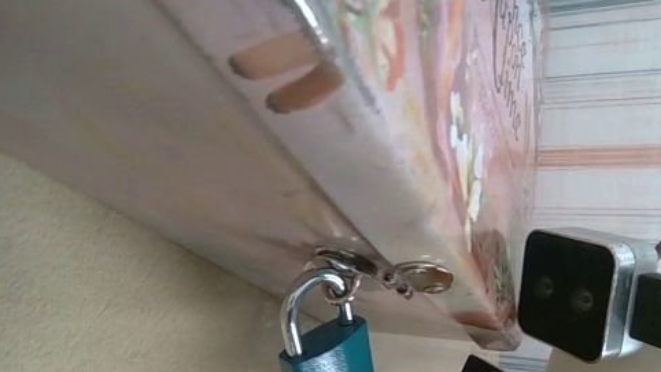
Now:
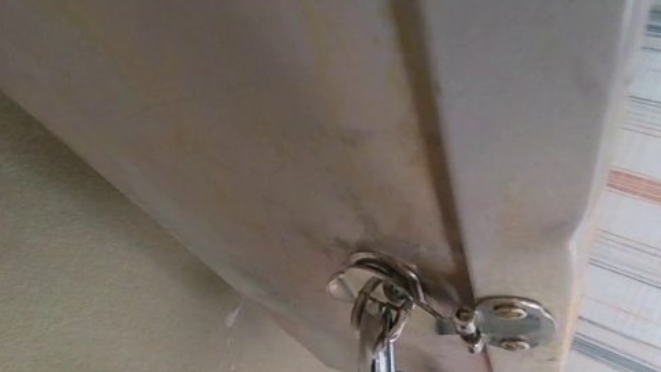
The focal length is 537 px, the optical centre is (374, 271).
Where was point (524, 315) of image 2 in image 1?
moved
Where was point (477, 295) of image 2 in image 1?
moved
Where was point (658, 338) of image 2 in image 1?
hidden
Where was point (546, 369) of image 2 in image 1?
moved
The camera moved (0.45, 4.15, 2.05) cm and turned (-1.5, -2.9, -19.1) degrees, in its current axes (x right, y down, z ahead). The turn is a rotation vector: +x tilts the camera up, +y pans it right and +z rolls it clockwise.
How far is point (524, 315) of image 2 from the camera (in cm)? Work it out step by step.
Match in image 1: it moved, so can't triangulate
Depth by eye ≈ 8.6 cm
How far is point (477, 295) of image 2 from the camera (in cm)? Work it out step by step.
Match in image 1: it moved, so can't triangulate
Depth by eye ≈ 8.6 cm
